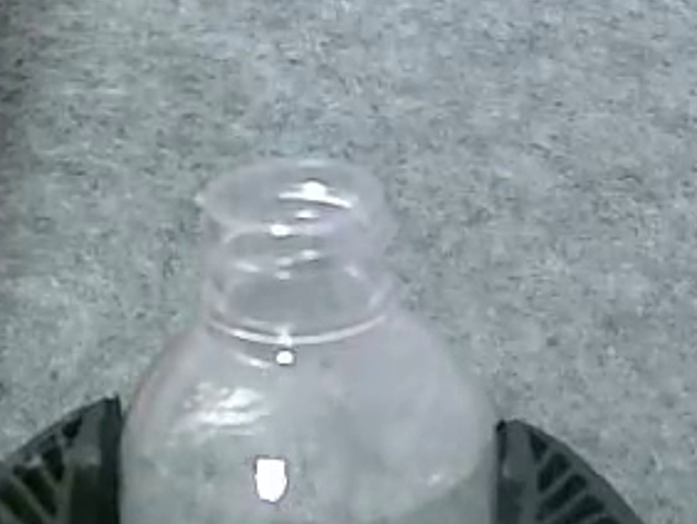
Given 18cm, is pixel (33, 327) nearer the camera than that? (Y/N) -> N.
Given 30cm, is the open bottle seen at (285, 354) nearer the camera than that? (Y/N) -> Y.
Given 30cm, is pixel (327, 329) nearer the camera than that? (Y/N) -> Y.
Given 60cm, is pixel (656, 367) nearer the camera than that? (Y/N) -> Y.
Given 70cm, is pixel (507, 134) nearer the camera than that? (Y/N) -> Y.
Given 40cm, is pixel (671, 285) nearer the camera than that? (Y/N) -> Y.
